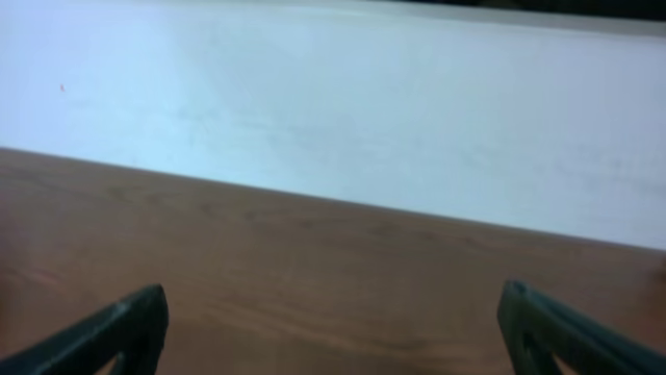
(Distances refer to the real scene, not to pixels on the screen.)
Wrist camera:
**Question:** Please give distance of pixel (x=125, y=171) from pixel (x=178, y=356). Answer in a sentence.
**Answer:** The segment joining pixel (x=125, y=171) and pixel (x=178, y=356) has a length of 52.1 centimeters.

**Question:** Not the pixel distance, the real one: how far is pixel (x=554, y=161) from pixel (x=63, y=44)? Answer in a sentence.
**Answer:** The direct distance between pixel (x=554, y=161) and pixel (x=63, y=44) works out to 96.2 centimeters.

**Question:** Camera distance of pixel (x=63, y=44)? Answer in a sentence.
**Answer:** The distance from the camera to pixel (x=63, y=44) comes out to 66.3 centimeters.

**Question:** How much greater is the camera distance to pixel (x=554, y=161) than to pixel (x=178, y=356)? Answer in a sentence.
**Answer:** Pixel (x=554, y=161) is more remote from the camera than pixel (x=178, y=356) by 22.9 centimeters.

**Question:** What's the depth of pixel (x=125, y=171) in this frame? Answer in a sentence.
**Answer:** The distance from the camera to pixel (x=125, y=171) is 74.6 centimeters.

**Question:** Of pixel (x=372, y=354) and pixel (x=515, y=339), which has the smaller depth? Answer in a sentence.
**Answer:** Looking at pixel (x=372, y=354) and pixel (x=515, y=339), what sits nearer the lens is pixel (x=515, y=339).

